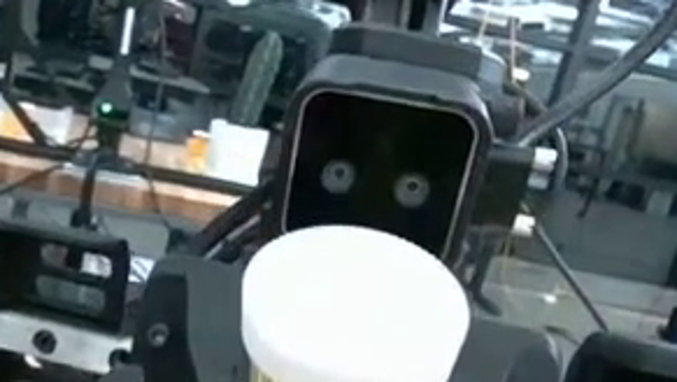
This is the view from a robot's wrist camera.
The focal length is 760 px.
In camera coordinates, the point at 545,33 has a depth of 497 cm.
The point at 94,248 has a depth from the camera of 18 cm.
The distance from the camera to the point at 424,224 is 19 cm.
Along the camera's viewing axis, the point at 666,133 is 503 cm out.
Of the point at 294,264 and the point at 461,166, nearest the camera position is the point at 294,264.
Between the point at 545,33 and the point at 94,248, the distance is 504 cm.
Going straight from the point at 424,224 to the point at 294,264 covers 11 cm.
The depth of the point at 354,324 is 8 cm.
